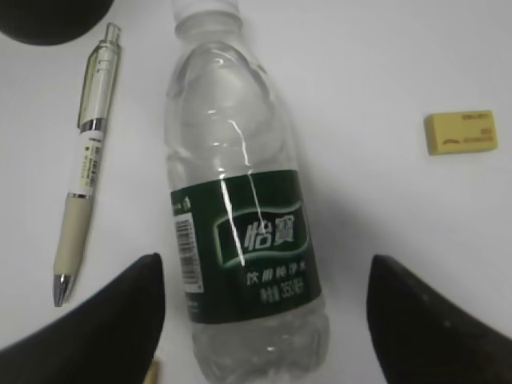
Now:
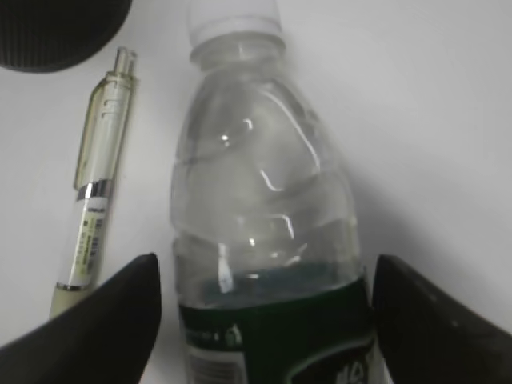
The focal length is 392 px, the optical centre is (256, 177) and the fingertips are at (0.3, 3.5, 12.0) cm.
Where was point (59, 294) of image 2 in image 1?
[70, 200]
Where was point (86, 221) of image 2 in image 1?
[87, 147]
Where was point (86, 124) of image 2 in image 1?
[85, 78]
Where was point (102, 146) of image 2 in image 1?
[98, 93]
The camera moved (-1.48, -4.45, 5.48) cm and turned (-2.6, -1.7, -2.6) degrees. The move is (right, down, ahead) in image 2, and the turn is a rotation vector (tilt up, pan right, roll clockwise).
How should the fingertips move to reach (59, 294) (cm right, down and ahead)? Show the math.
In image 1: (70, 200)
Lens distortion: small
Without the rotation = (70, 200) rotated by (2.6, 1.7, 2.6) degrees = (84, 174)
Parallax in y = 174 − 294 = -120 px
Pixels from centre = 174 − 177 = -3 px
Depth = (focal length × move down − pixels from centre × move ahead) / parallax = (392 × (-4.45) − (-3) × 5.48) / (-120) = (-1744.4 − (-16.44)) / (-120) = -1727.96 / (-120) = 14.4 cm
Right of the camera = (x − centre x) × depth / focal length = (59 − 256) × 14.4 / 392 = -7.2 cm
Down from the camera = (y − centre y) × depth / focal length = (294 − 177) × 14.4 / 392 = 4.3 cm
From the fingertips = (right, down, depth) − fingertips = (-7.2, 4.3, 14.4) − (0.3, 3.5, 12.0) = (-7.5, 0.8, 2.4) cm
Would the fingertips close on that exact spot? no
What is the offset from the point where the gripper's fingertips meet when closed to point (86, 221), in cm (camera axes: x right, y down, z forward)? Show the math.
In image 1: (87, 147)
Lens distortion: small
Without the rotation = (87, 147) rotated by (2.6, 1.7, 2.6) degrees = (102, 122)
Parallax in y = 122 − 221 = -99 px
Pixels from centre = 122 − 177 = -55 px
Depth = (focal length × move down − pixels from centre × move ahead) / parallax = (392 × (-4.45) − (-55) × 5.48) / (-99) = (-1744.4 − (-301.4)) / (-99) = -1443 / (-99) = 14.6 cm
Right of the camera = (x − centre x) × depth / focal length = (86 − 256) × 14.6 / 392 = -6.3 cm
Down from the camera = (y − centre y) × depth / focal length = (221 − 177) × 14.6 / 392 = 1.6 cm
From the fingertips = (right, down, depth) − fingertips = (-6.3, 1.6, 14.6) − (0.3, 3.5, 12.0) = (-6.6, -1.9, 2.6) cm
Would the fingertips close on that exact spot? no
